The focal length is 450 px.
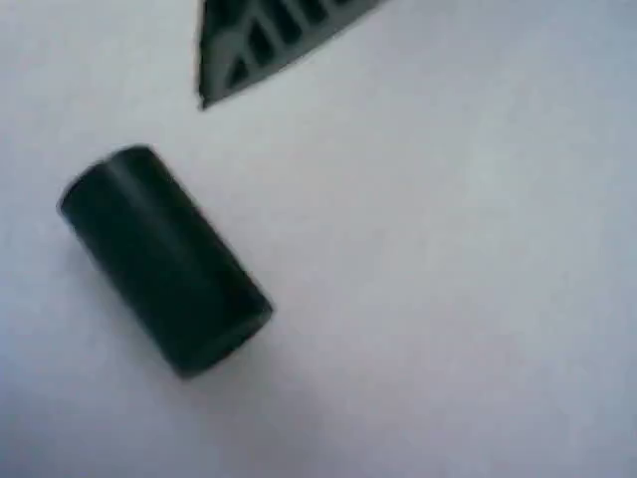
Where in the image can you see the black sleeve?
[164, 259]

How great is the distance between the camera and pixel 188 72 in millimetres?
178

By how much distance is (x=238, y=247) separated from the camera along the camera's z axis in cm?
19.8

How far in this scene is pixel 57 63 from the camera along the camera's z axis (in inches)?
7.02

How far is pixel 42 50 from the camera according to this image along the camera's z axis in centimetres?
17.7

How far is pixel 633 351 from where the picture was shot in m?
0.209
